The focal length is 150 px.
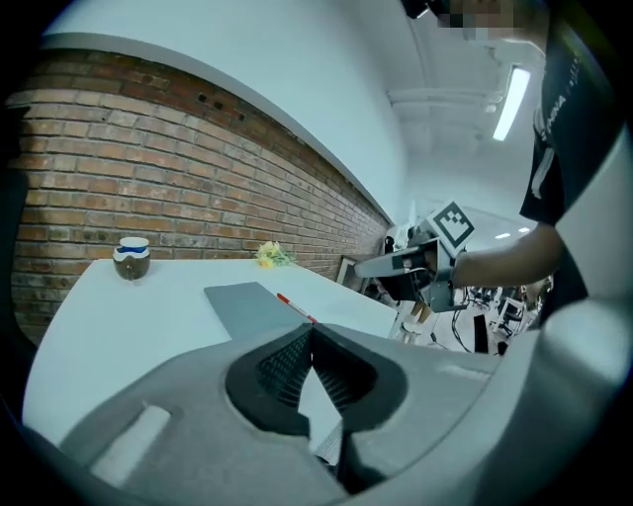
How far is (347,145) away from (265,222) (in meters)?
0.786

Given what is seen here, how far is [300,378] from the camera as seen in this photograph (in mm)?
87

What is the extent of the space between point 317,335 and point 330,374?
0.091 feet

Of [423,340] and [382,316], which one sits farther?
[423,340]

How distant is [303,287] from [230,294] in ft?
0.794

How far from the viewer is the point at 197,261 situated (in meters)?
0.459

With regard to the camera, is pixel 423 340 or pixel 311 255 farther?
pixel 423 340

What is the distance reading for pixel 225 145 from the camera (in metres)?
0.503

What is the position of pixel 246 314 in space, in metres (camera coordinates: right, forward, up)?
(-0.136, 0.282, -0.133)

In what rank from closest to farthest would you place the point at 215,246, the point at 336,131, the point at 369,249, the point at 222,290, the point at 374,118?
the point at 222,290 < the point at 215,246 < the point at 336,131 < the point at 374,118 < the point at 369,249

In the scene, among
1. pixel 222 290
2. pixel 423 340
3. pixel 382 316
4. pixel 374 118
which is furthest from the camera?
pixel 423 340

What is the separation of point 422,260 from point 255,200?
2.387 feet

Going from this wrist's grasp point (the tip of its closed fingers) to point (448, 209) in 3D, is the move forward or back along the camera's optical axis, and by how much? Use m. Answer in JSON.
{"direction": "forward", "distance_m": 0.055}

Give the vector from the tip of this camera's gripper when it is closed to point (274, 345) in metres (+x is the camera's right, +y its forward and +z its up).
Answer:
(-0.029, -0.038, 0.002)

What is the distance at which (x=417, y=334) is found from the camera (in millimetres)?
1522

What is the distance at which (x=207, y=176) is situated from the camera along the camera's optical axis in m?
0.498

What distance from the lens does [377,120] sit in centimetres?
114.4

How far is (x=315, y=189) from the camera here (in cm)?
99.0

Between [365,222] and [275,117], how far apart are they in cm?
156.3

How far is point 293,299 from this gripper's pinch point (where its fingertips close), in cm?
31.1

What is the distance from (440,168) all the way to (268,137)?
3.424 meters

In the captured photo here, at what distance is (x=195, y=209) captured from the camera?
0.502 m

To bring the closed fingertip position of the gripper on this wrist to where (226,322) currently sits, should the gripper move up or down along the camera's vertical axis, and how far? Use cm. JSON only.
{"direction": "down", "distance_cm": 8.1}

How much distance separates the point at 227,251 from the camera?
66.4 cm

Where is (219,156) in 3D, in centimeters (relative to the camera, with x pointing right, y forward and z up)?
(-39.1, 50.5, 39.4)

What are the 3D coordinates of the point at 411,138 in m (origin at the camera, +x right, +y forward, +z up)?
(1.860, 2.111, 2.104)

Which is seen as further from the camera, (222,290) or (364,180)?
(364,180)
